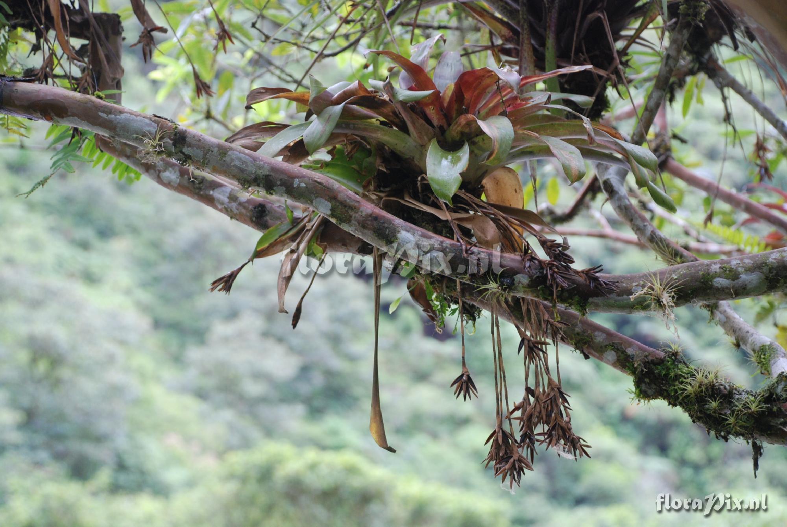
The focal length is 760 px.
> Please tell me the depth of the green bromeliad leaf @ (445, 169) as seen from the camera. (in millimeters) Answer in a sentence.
The green bromeliad leaf @ (445, 169) lies at roughly 1091 mm from the camera.
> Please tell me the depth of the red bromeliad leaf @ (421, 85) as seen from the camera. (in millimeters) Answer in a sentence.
The red bromeliad leaf @ (421, 85) lies at roughly 1179 mm from the camera.
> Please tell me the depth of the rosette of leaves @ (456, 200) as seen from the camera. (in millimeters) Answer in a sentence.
The rosette of leaves @ (456, 200) lies at roughly 1210 mm from the camera.
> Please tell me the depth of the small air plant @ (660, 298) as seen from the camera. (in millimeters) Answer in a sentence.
The small air plant @ (660, 298) lies at roughly 1011 mm from the camera.
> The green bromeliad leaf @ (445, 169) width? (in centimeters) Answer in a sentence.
Side to side, the width of the green bromeliad leaf @ (445, 169) is about 5.7 cm.
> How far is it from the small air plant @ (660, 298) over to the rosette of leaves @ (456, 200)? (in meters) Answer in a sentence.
A string stretched from the small air plant @ (660, 298) to the rosette of leaves @ (456, 200) would measure 0.356 m.
